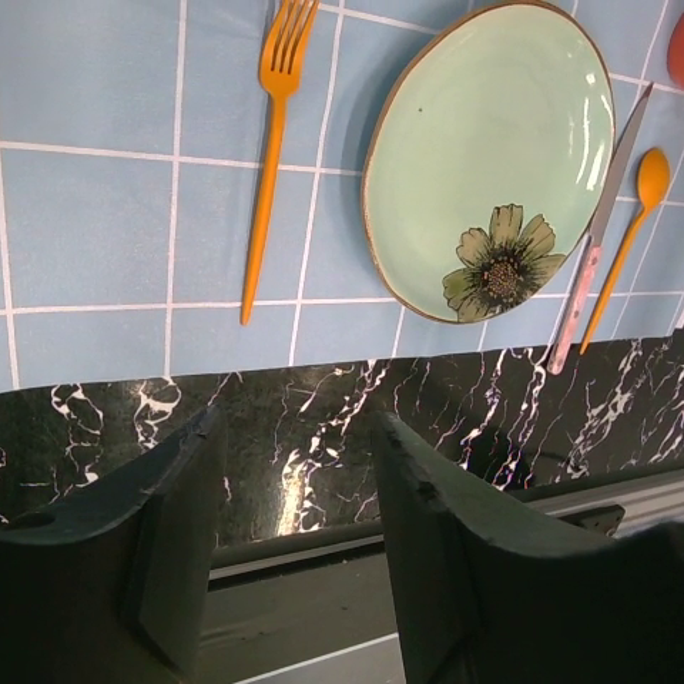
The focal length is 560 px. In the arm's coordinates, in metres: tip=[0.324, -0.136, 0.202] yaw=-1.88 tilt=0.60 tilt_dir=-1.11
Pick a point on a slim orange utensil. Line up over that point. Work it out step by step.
Slim orange utensil: at (287, 39)
Where the gripper would land: (150, 243)
Error right in the picture ≈ 0.077 m
Error up in the picture ≈ 0.099 m
Picture right, in the arm's axes = (cos(yaw), sin(yaw)) = (cos(-1.88), sin(-1.88)) = (-0.304, -0.953)
Picture up, in the arm's axes = (-sin(yaw), cos(yaw)) = (0.953, -0.304)
Move = error right · picture right + error up · picture up = 0.077 · (-0.304, -0.953) + 0.099 · (0.953, -0.304) = (0.071, -0.103) m
Goal = tip + move = (0.324, -0.136) + (0.071, -0.103) = (0.395, -0.239) m
Distance to move = √(0.071² + (-0.103)²) = 0.125 m
Lined up to begin with (within 0.02 m)? 0.125 ≥ 0.02, so no
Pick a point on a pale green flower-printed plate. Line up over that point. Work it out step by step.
Pale green flower-printed plate: at (490, 156)
Where the gripper would land: (150, 243)
Error right in the picture ≈ 0.220 m
Error up in the picture ≈ 0.037 m
Picture right, in the arm's axes = (cos(yaw), sin(yaw)) = (cos(-1.88), sin(-1.88)) = (-0.304, -0.953)
Picture up, in the arm's axes = (-sin(yaw), cos(yaw)) = (0.953, -0.304)
Move = error right · picture right + error up · picture up = 0.220 · (-0.304, -0.953) + 0.037 · (0.953, -0.304) = (-0.032, -0.221) m
Goal = tip + move = (0.324, -0.136) + (-0.032, -0.221) = (0.292, -0.357) m
Distance to move = √((-0.032)² + (-0.221)²) = 0.223 m
Lined up to begin with (within 0.02 m)? 0.223 ≥ 0.02, so no
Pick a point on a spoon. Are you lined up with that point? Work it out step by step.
Spoon: at (654, 164)
Where the gripper would land: (150, 243)
Error right in the picture ≈ 0.393 m
Error up in the picture ≈ 0.023 m
Picture right, in the arm's axes = (cos(yaw), sin(yaw)) = (cos(-1.88), sin(-1.88)) = (-0.304, -0.953)
Picture up, in the arm's axes = (-sin(yaw), cos(yaw)) = (0.953, -0.304)
Move = error right · picture right + error up · picture up = 0.393 · (-0.304, -0.953) + 0.023 · (0.953, -0.304) = (-0.098, -0.382) m
Goal = tip + move = (0.324, -0.136) + (-0.098, -0.382) = (0.226, -0.518) m
Distance to move = √((-0.098)² + (-0.382)²) = 0.394 m
Lined up (within 0.02 m)? 0.394 ≥ 0.02, so no
